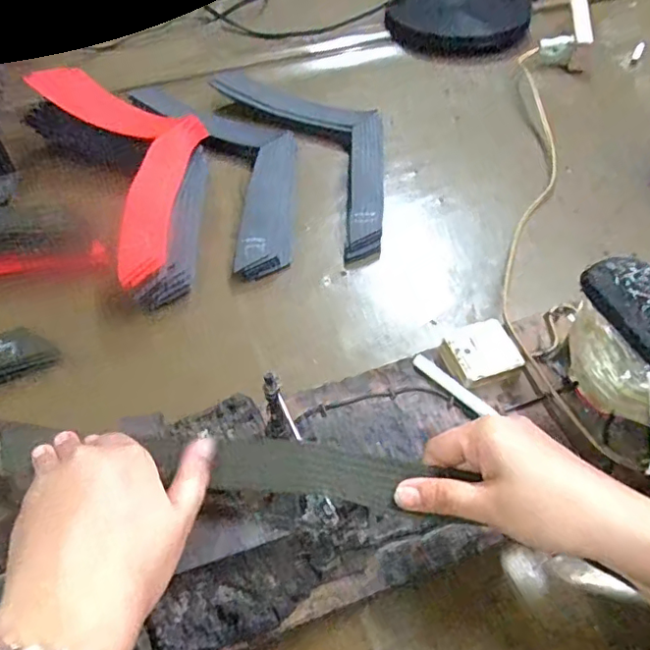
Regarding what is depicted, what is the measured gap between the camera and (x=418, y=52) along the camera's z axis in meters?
0.792

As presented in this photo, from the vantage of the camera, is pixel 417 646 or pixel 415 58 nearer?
pixel 417 646

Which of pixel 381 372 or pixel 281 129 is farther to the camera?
pixel 281 129

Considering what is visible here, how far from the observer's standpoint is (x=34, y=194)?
2.066 feet

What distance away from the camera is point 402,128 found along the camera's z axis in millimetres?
692

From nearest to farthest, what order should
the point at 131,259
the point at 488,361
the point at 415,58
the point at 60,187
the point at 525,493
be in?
1. the point at 525,493
2. the point at 488,361
3. the point at 131,259
4. the point at 60,187
5. the point at 415,58

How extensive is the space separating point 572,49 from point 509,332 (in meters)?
0.498

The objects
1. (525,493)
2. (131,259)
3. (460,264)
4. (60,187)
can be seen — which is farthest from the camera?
(60,187)

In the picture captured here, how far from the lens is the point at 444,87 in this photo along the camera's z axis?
738mm

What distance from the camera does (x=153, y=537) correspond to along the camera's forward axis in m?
0.264

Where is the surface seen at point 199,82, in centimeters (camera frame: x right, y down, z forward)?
(-15.9, -30.7, 72.4)

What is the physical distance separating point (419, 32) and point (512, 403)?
61.2 centimetres

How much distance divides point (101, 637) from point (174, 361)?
0.283m

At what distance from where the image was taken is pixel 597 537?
0.269 meters

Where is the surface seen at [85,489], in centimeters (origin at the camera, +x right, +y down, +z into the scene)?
(-10.8, 7.4, 25.7)

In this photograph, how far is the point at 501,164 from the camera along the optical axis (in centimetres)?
65.0

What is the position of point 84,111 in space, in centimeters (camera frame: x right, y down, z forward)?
(-25.8, -22.9, 61.3)

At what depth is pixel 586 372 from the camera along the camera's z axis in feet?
1.248

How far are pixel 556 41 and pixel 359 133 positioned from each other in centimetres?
33.2

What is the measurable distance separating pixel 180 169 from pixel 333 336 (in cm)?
21.2

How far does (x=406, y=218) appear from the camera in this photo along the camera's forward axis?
1.954 ft

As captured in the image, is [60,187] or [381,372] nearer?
[381,372]

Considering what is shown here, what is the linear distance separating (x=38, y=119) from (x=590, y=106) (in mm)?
675
